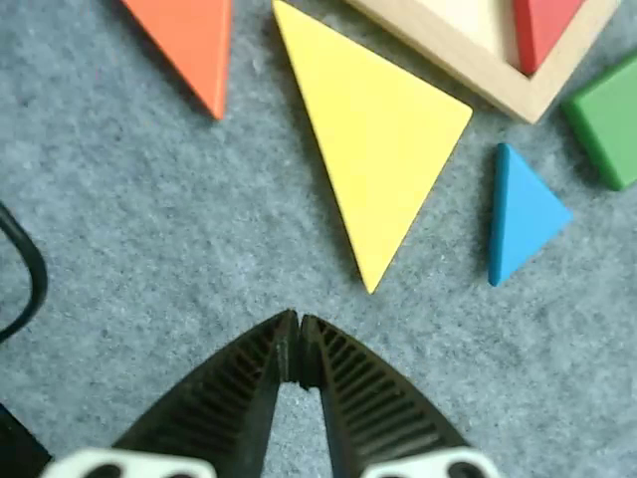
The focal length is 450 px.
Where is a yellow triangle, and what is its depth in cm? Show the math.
Position in the image: (388, 129)
Opposite edges: (320, 147), (458, 101)
Size in pixels = sqrt((458 - 320)^2 + (147 - 101)^2) = 145 px
Real size ≈ 4.4 cm
Depth = focal length * real size / size in pixels = 450 * 4.4 / 145 = 13.7 cm
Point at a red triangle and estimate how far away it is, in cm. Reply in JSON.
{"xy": [189, 29], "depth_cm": 12.6}
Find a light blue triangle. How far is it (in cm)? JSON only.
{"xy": [530, 214], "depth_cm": 14.7}
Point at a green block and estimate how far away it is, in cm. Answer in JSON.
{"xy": [600, 112], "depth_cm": 13.8}
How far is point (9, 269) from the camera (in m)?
0.151
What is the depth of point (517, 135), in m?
0.148
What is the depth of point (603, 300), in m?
0.166
